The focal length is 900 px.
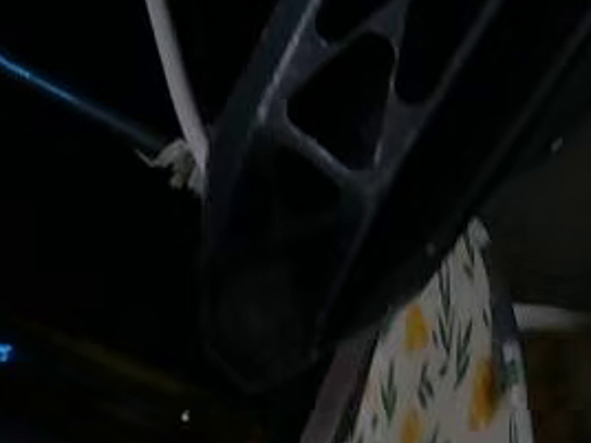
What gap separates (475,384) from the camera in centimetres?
11.1

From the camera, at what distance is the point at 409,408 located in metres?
0.179

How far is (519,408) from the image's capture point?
97mm

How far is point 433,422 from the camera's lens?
157 millimetres

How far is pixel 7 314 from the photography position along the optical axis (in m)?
0.518

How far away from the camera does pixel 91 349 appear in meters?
0.505

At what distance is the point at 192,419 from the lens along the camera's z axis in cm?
49.3

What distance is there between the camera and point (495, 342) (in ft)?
0.317

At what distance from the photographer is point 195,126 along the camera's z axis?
431 mm
